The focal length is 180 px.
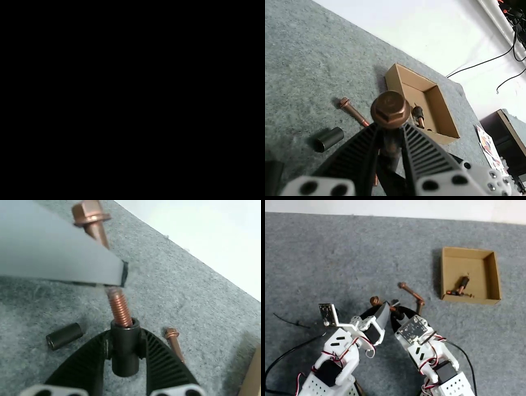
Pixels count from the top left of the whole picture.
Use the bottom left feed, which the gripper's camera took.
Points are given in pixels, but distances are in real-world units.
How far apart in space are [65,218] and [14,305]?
235 mm

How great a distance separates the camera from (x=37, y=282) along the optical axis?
244 mm

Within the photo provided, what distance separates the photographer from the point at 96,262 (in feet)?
0.239

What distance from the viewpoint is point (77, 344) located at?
204 mm

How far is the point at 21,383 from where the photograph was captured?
0.534 ft

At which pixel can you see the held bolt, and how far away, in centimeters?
(91, 217), 9.0 centimeters

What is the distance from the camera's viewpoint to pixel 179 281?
0.356 meters

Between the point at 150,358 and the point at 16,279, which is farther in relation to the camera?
the point at 16,279

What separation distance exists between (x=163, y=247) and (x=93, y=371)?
0.386m

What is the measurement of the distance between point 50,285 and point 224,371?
0.846ft

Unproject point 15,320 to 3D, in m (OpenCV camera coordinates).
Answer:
(-0.129, 0.025, 0.199)

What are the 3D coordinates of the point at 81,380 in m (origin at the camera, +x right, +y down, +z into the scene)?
(-0.023, 0.035, 0.079)

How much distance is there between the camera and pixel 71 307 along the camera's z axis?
0.234 meters

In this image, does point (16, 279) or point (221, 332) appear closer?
point (16, 279)

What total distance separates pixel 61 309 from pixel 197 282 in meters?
0.269

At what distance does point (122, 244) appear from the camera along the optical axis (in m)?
0.381

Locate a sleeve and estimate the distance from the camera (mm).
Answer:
[123,359], 121 mm

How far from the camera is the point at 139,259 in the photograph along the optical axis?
0.362 m

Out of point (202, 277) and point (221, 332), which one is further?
point (202, 277)
